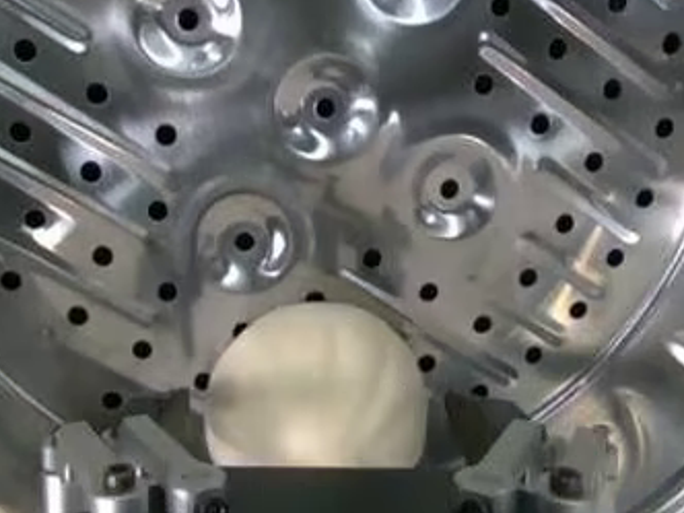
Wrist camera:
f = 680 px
Pixel (48, 15): less than 10 cm from camera?
Answer: no
How far are pixel (48, 15) and pixel (153, 334) from each other (centimeters)? Tell me briefly.
Answer: Around 10.9 cm, point to point.
Depth to pixel (470, 353), please. I need it in centimeters. Tell me briefly.
Answer: Close to 25.1 cm.
how far away is pixel (169, 15) from the camera in this shot
I need it in centimeters. Tell me briefly.
Answer: It's 20.3 cm away.
Camera distance of pixel (73, 240) (centimeters)? Tell me briefly.
Answer: Maybe 21.9 cm.
